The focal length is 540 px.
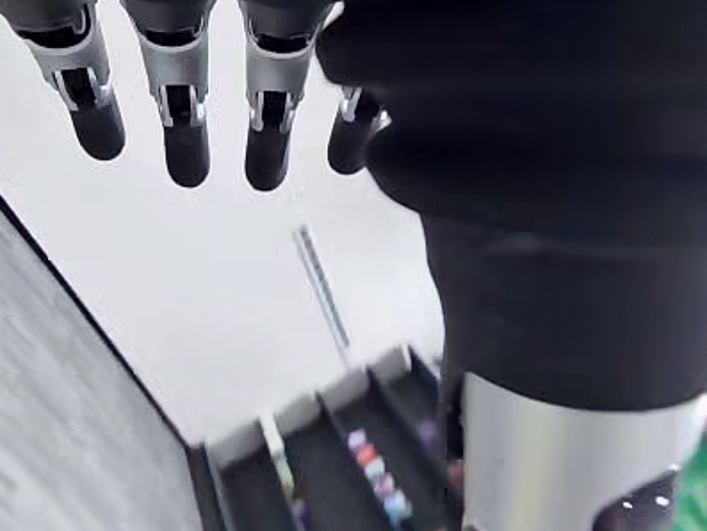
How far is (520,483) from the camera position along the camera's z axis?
6.37 inches

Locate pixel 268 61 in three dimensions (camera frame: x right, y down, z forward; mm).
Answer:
(-26, -61, 156)

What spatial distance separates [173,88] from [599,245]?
0.138m

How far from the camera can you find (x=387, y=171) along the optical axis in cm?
7.1

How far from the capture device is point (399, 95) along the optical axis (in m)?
0.066

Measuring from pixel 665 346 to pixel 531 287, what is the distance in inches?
0.88

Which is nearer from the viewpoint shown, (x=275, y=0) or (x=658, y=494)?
(x=275, y=0)

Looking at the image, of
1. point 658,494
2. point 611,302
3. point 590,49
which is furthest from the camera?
point 658,494

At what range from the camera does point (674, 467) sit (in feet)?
0.447

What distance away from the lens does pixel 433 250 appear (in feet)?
0.272

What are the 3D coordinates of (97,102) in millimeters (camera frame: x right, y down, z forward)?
(-76, -48, 149)

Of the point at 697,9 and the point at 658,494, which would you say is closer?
the point at 697,9

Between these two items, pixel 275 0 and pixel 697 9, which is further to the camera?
pixel 275 0

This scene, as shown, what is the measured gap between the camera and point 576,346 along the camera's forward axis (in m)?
0.083

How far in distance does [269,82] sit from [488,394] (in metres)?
0.112

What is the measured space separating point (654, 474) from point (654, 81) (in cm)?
12.6

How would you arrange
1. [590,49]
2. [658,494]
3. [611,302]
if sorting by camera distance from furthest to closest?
[658,494], [611,302], [590,49]

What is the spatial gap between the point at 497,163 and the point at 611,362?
0.041 meters

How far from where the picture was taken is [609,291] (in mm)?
77

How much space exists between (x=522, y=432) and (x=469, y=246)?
0.275 ft

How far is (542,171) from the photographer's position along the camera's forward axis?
0.206 ft

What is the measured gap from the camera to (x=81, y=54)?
0.126m

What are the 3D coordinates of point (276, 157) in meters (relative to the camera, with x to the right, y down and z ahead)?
(-0.030, -0.042, 0.206)
